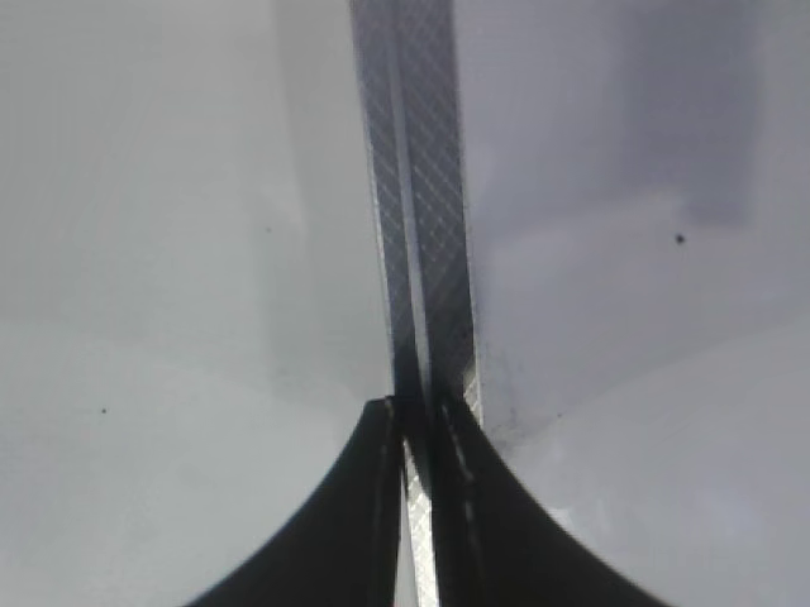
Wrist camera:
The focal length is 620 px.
Prompt: How much farther forward along the tool axis is the frame strip at (424, 190) than the fingertips?
Response: Approximately 1.8 cm.

Prompt: Is it an upward or downward move in the gripper's image to point at the frame strip at (424, 190)?
Response: The gripper should go up.

